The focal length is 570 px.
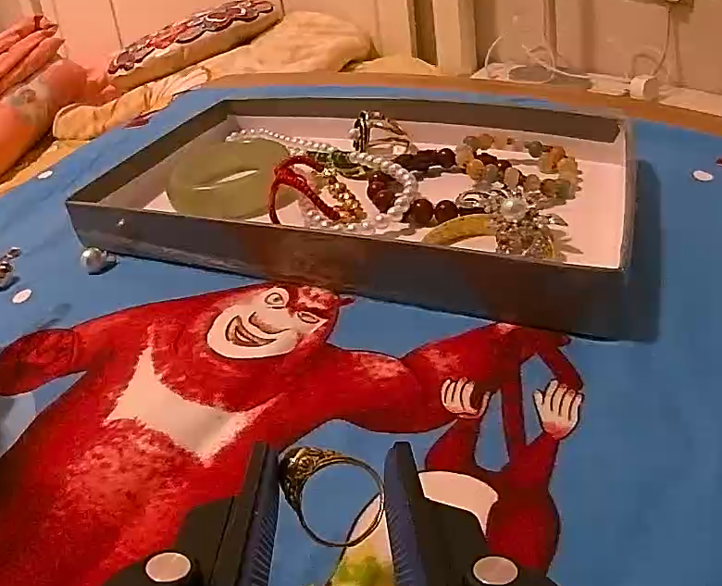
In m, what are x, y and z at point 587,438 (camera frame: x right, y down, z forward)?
(0.075, 0.047, 0.172)

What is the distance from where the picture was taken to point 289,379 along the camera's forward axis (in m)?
0.209

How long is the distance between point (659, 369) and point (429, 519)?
0.142m

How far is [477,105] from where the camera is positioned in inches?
13.57

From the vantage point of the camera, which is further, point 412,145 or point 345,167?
point 412,145

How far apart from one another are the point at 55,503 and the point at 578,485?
0.569 feet

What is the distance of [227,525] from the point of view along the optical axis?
0.087 m

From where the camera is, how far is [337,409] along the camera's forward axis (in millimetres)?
195

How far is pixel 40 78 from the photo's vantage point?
3.562 feet

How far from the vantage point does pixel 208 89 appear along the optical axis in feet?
1.817

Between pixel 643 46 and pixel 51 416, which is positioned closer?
pixel 51 416

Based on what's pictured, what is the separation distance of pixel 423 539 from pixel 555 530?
82 millimetres

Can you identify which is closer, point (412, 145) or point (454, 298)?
point (454, 298)

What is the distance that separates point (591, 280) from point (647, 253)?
8.1 centimetres

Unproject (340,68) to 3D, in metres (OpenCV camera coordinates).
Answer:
(-0.037, -0.444, 1.067)

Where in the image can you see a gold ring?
(331,493)

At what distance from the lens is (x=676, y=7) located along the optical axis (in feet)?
2.791

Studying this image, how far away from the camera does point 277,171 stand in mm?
306
